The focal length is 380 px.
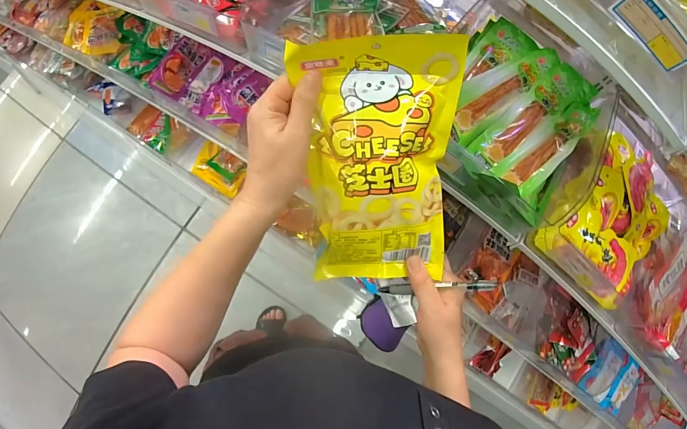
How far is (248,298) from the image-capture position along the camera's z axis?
4.174ft

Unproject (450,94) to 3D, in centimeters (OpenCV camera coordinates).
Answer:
(9.2, -10.6, 30.9)

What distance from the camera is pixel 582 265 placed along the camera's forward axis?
17.67 inches

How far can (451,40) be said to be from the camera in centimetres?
27.6

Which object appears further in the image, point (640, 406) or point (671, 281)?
point (640, 406)

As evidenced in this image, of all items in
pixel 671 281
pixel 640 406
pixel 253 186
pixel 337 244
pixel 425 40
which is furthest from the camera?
pixel 640 406

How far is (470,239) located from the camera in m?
0.813

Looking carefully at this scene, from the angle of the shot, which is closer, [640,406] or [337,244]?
[337,244]

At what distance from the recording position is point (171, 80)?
72.3 centimetres

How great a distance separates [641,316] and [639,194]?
0.695 ft

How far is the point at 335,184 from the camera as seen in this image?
0.343m

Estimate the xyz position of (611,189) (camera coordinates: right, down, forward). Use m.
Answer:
(0.411, -0.059, 0.480)

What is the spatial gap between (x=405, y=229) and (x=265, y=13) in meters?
0.405

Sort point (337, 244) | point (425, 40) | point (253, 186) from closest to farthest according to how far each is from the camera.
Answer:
1. point (425, 40)
2. point (253, 186)
3. point (337, 244)

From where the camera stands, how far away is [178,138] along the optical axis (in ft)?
3.232

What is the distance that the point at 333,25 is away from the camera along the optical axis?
503 millimetres

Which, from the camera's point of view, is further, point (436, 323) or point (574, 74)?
point (574, 74)

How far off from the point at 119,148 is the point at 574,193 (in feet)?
4.937

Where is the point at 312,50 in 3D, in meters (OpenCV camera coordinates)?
(-0.023, -0.130, 0.281)

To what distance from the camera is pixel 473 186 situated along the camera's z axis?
496 mm

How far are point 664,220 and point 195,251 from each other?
729mm

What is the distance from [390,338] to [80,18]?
1.092 metres

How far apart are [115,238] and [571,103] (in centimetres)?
151.1
